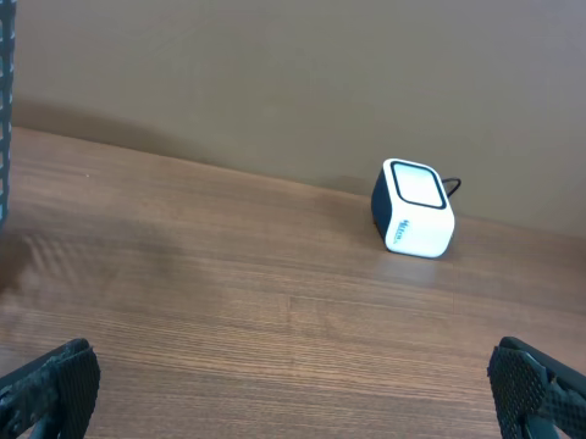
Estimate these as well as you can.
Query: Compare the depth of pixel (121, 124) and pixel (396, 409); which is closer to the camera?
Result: Pixel (396, 409).
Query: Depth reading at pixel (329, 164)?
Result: 24.7 in.
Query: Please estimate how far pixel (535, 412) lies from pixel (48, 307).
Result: 13.0 in.
